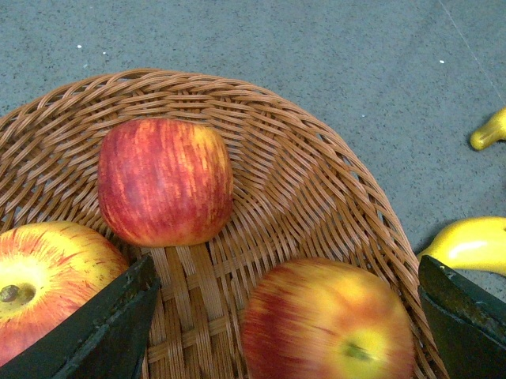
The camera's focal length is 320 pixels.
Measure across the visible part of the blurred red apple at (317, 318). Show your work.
Physical size ~ 7.1 cm
Edges: (243, 318), (407, 318)
Size in the image = 407 - 243 = 164 px
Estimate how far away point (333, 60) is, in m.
0.318
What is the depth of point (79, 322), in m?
0.069
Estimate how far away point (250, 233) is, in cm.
21.1
